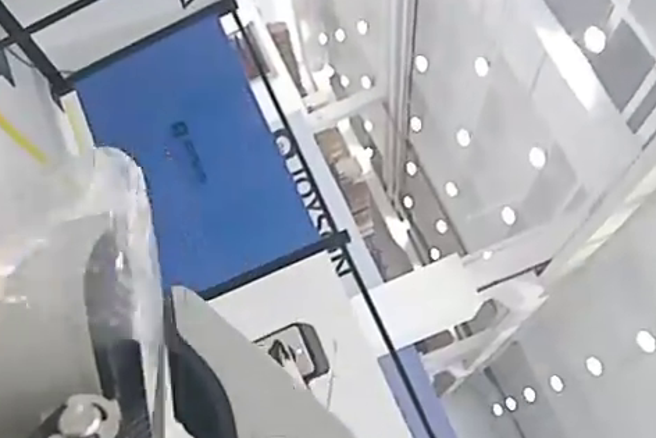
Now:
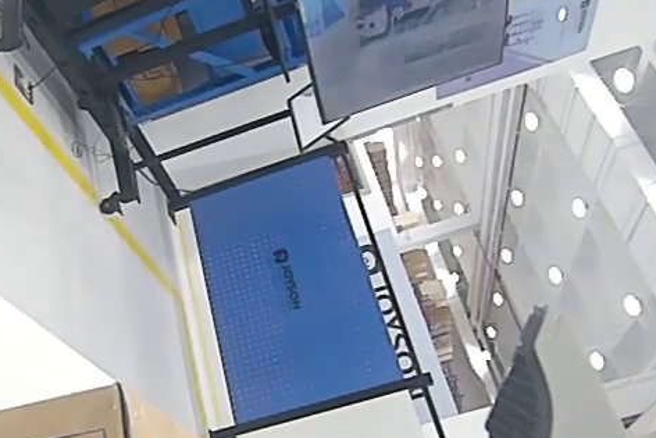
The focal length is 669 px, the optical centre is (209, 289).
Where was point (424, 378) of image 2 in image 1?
[340, 236]
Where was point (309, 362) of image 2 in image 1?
[218, 238]
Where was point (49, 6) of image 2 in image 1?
out of view
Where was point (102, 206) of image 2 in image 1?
out of view
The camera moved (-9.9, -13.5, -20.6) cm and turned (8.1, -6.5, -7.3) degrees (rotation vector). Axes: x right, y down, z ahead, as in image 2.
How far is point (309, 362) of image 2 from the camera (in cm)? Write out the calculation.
Same point in image 1: (218, 238)
Lens distortion: small
Corrected for the turn = (218, 238) rotated by (-8.1, 6.5, 7.3) degrees = (295, 339)
Shift in y = 339 − 362 = -23 px
Pixels from centre = 339 − 289 = 50 px
Depth = (focal length × move down − pixels from centre × move ahead) / shift = (669 × (-13.5) − 50 × (-20.6)) / (-23) = (-9031.5 − (-1030)) / (-23) = -8001.5 / (-23) = 347.9 cm
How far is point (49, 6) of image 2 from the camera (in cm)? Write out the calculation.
Same point in image 1: out of view, so can't triangulate
Depth ≈ 243.8 cm
